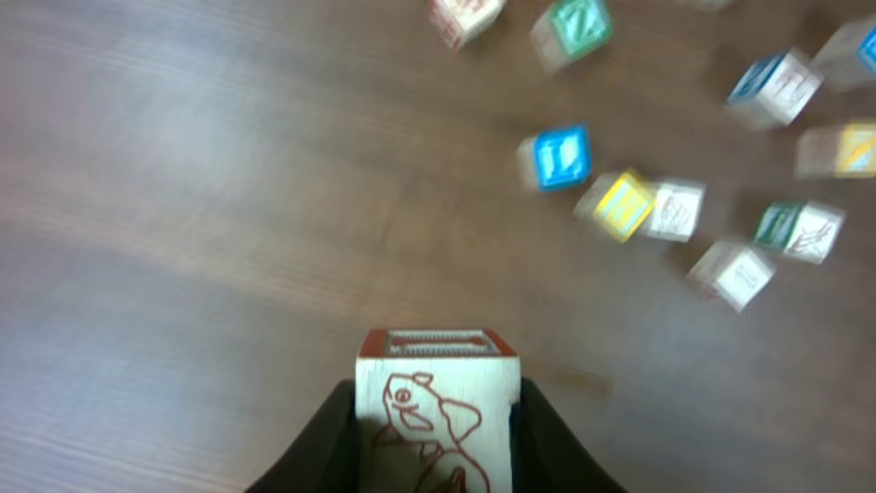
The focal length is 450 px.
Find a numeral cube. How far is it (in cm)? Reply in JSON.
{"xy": [776, 88], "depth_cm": 27.2}
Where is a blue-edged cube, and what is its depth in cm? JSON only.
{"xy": [555, 151], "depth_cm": 26.5}
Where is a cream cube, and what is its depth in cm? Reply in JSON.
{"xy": [731, 273], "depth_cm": 28.6}
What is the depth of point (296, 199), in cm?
28.4
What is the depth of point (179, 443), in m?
0.299
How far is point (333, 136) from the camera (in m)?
0.280
